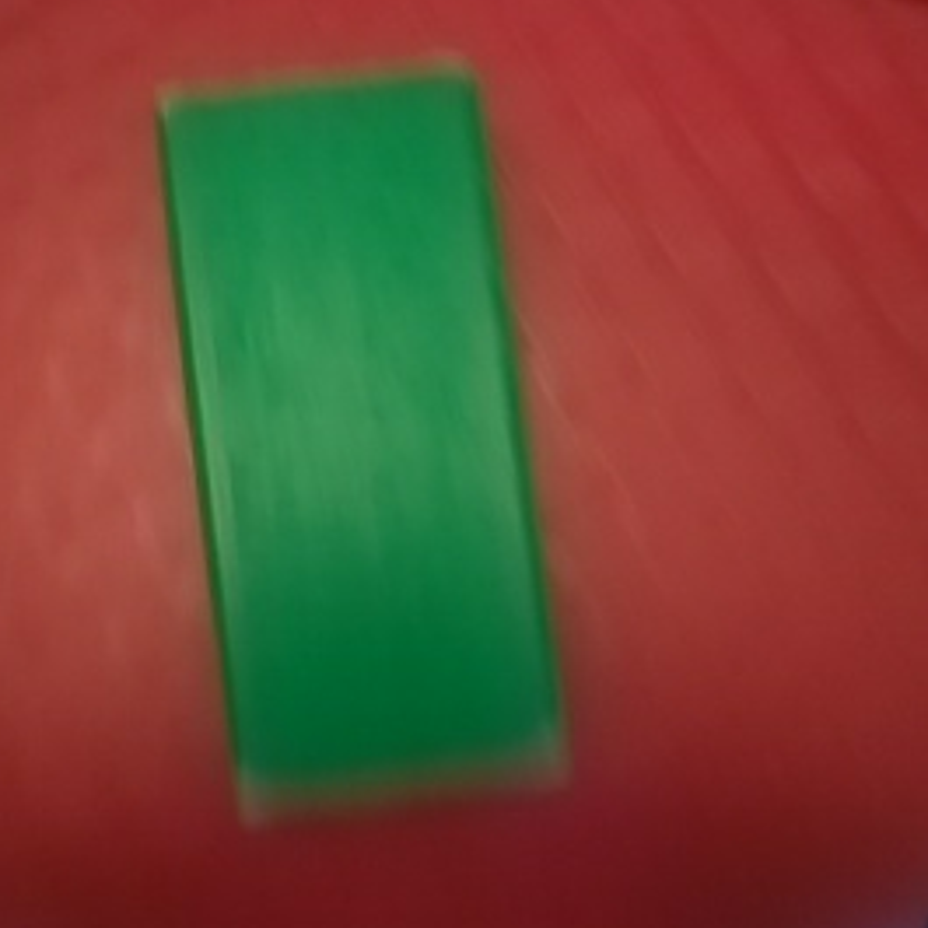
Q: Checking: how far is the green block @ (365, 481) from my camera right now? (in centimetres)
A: Depth: 11.3 centimetres.
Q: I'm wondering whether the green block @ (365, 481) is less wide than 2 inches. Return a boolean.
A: true
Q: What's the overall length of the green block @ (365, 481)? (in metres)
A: It's 0.070 metres long.
